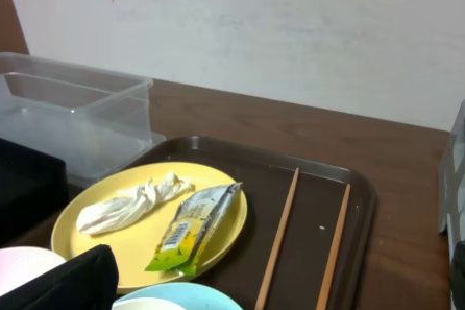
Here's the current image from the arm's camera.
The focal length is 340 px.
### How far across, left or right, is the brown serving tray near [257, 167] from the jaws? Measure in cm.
Left: 2.8 centimeters

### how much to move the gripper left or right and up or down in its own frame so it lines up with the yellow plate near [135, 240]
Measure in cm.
Left: 13.9 centimeters and down: 14.6 centimeters

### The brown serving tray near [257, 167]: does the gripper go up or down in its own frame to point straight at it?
Down

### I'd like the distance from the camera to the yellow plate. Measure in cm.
33.0 centimeters

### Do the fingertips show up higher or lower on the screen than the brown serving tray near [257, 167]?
Lower

